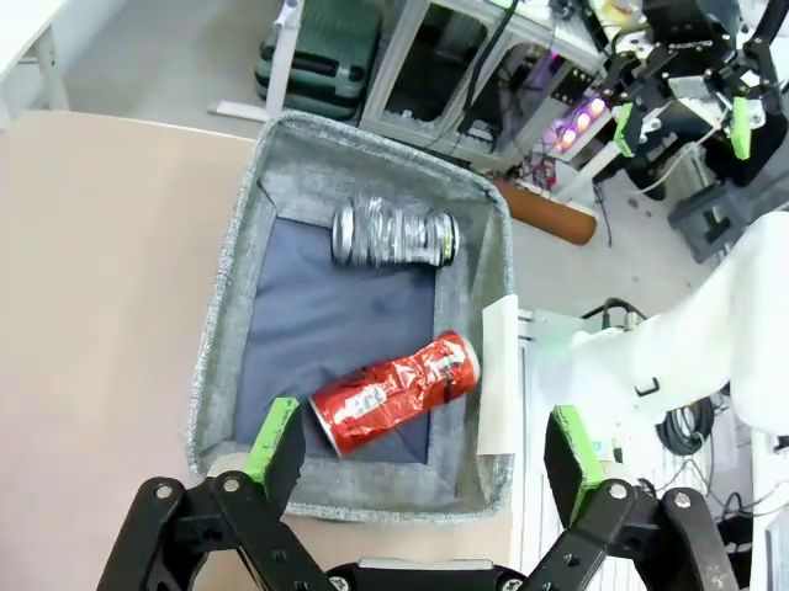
Edge to edge, the red can at (395, 392) spans 0.05 metres.
The estimated depth of the grey can at (395, 235) from the camera is 0.42 metres.
Along its longest axis, the grey can at (395, 235) measures 0.12 metres.
From the image, the width of the grey can at (395, 235) is estimated at 0.05 metres.
